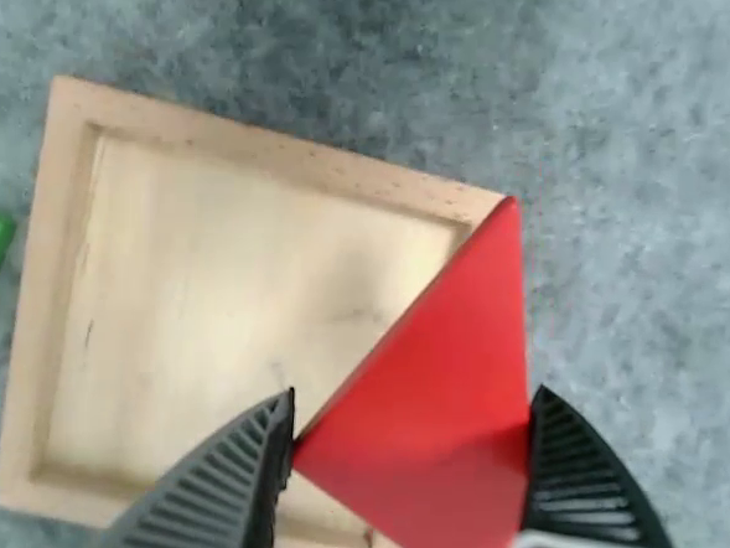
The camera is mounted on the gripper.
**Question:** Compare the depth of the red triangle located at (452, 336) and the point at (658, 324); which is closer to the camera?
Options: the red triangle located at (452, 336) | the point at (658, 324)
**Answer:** the red triangle located at (452, 336)

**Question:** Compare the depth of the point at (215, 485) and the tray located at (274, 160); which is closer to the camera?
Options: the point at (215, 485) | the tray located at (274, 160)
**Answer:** the point at (215, 485)

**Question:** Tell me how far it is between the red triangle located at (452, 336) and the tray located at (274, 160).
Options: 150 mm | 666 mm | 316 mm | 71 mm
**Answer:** 71 mm

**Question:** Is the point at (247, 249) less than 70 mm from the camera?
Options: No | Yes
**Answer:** No

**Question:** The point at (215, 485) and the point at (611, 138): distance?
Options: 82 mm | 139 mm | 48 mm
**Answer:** 139 mm

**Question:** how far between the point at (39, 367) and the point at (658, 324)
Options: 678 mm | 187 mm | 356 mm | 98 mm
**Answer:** 187 mm

